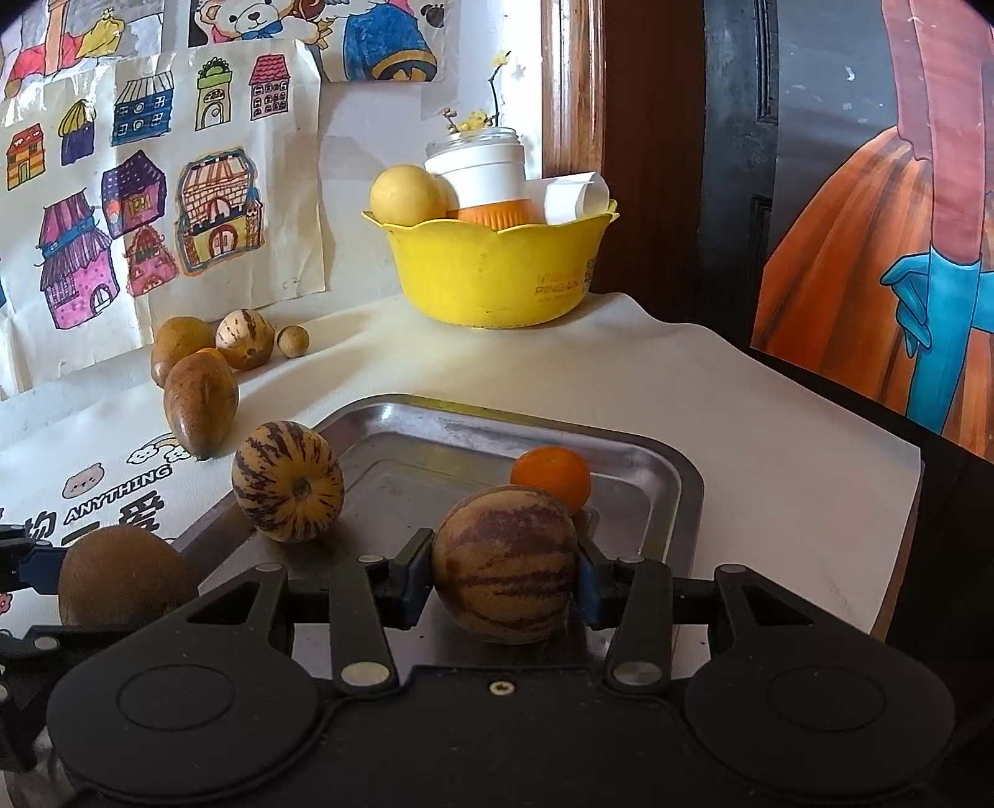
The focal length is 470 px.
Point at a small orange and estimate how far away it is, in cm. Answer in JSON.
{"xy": [553, 470], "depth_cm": 18.6}
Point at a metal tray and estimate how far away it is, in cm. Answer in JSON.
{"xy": [412, 455], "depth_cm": 24.1}
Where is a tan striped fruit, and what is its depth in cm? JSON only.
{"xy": [287, 486], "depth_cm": 16.8}
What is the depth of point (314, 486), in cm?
17.7
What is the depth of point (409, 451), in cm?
24.4
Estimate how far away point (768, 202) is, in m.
0.460
